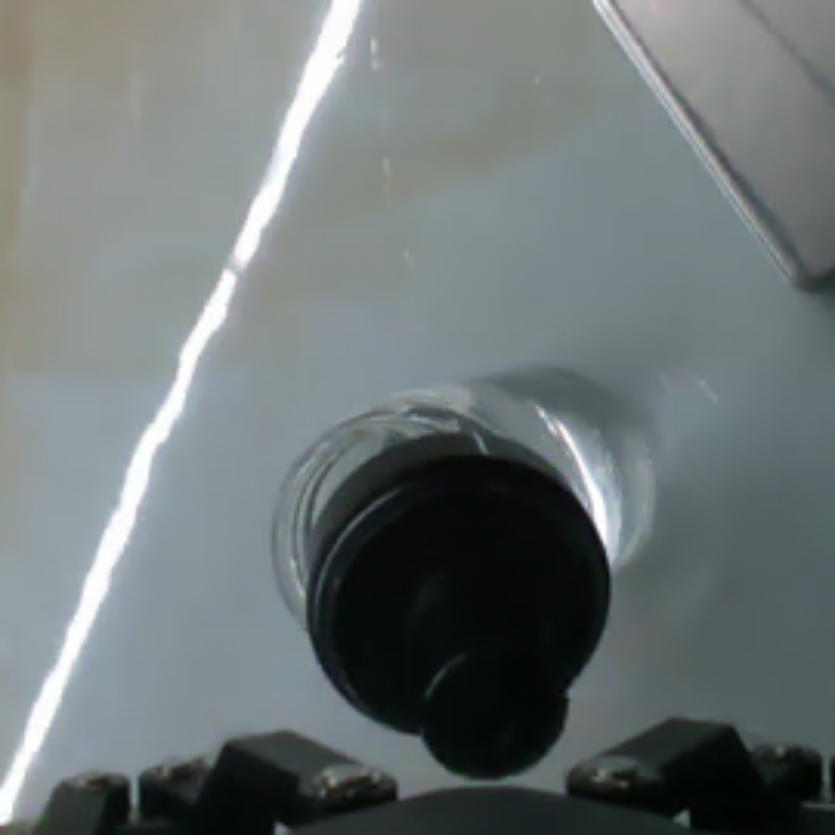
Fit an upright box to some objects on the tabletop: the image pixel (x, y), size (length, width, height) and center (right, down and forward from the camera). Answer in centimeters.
- clear bottle with black cap: [449, 555], [9.4, 4.6, 17.0], [1.9, 2.3, 31.5] cm

